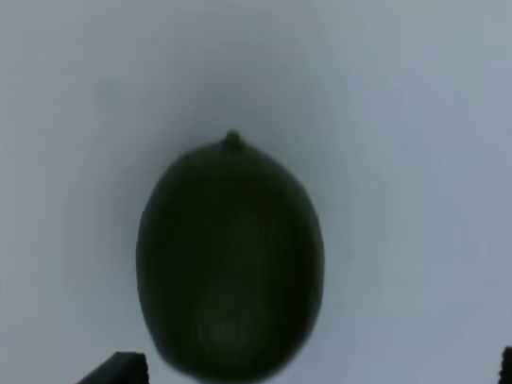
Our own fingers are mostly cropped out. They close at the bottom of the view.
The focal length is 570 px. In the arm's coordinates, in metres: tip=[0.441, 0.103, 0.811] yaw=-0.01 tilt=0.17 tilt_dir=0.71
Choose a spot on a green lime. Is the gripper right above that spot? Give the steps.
Green lime: pixel (229, 269)
Spot straight below the gripper: (300, 297)
Error right in the image ≈ -0.020 m
Error up in the image ≈ 0.011 m
Image right, in the arm's axes = (cos(yaw), sin(yaw)) = (cos(-0.01), sin(-0.01)) = (1.000, -0.010)
Image up, in the arm's axes = (-sin(yaw), cos(yaw)) = (0.010, 1.000)
Move = error right · image right + error up · image up = -0.020 · (1.000, -0.010) + 0.011 · (0.010, 1.000) = (-0.020, 0.011) m
Goal = tip + move = (0.441, 0.103) + (-0.020, 0.011) = (0.421, 0.114) m
Length of the move = √((-0.020)² + 0.011²) = 0.023 m
Lined up (within 0.02 m)? 0.023 ≥ 0.02, so no
